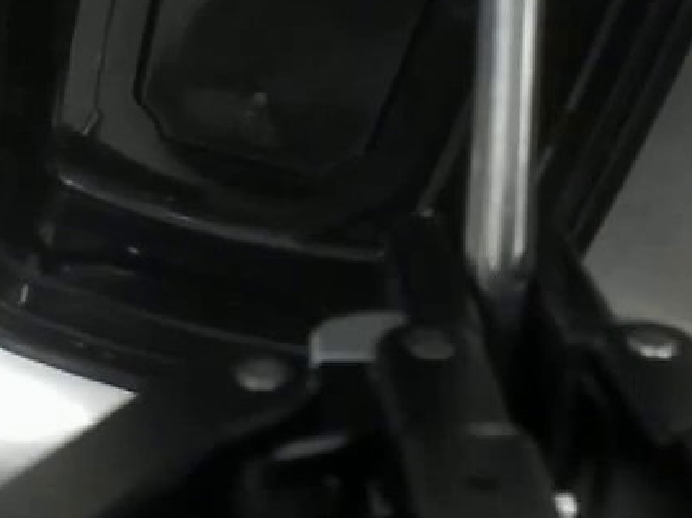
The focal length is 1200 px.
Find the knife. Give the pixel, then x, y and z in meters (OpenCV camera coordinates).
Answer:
(512,0), at (0.021, -0.033, 0.151)

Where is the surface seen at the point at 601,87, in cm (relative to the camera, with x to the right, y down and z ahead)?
(5.4, -3.7, 25.6)

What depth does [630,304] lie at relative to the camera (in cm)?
33.0

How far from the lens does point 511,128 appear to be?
15.5 centimetres

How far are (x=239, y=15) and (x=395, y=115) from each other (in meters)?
0.047

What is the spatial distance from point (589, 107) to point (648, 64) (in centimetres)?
1.5

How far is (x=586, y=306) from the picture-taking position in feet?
0.472

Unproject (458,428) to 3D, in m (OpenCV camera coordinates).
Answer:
(0.010, 0.015, 0.108)

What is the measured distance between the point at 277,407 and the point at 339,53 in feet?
0.610

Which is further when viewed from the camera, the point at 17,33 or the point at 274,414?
the point at 17,33

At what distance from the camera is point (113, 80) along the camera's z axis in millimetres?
289

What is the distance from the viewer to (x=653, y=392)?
124mm

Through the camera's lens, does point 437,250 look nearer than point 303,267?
Yes

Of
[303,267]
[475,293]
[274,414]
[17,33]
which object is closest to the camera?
[274,414]

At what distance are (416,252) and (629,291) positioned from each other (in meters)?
0.183

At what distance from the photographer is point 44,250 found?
0.306 metres

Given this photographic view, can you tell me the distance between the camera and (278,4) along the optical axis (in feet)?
0.926

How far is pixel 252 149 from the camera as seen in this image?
1.001ft
